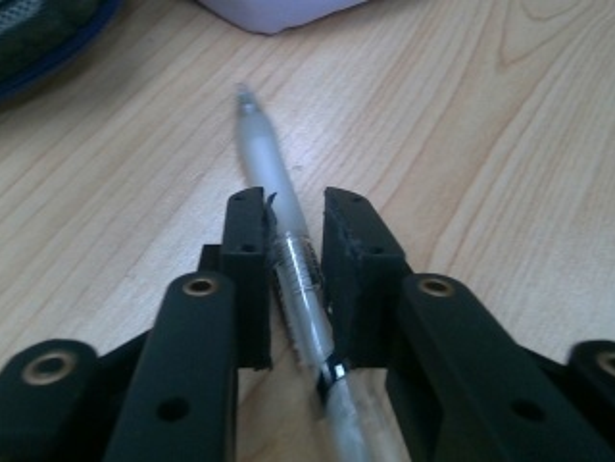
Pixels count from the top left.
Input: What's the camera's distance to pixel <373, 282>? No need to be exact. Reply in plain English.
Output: Pixel <373, 282> lies at roughly 8 centimeters from the camera.
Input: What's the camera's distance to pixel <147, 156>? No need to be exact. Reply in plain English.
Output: Pixel <147, 156> lies at roughly 12 centimeters from the camera.
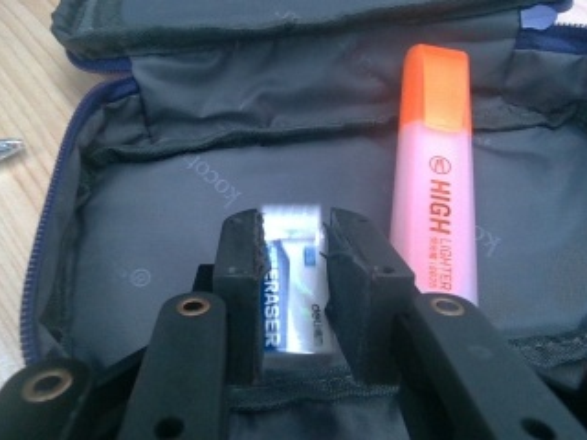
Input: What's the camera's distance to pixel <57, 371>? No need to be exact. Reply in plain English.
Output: Pixel <57, 371> lies at roughly 6 centimeters from the camera.
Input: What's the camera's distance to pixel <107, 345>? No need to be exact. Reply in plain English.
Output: Pixel <107, 345> lies at roughly 11 centimeters from the camera.
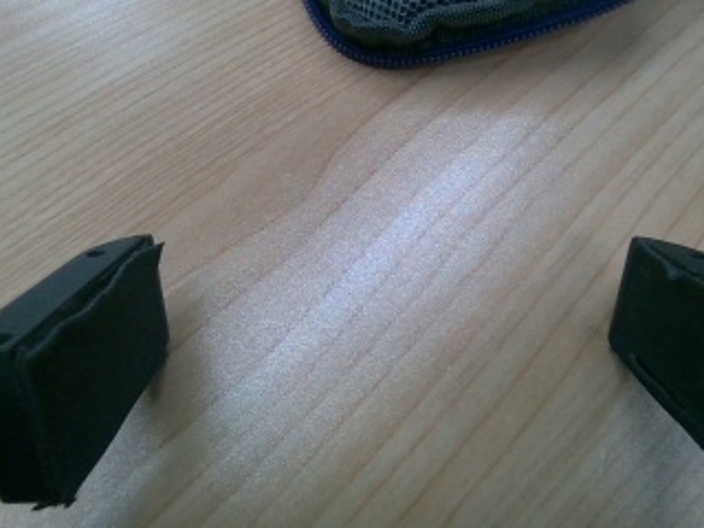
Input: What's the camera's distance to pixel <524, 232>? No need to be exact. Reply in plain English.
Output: Pixel <524, 232> lies at roughly 11 centimeters from the camera.
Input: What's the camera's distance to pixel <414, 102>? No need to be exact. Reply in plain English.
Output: Pixel <414, 102> lies at roughly 12 centimeters from the camera.
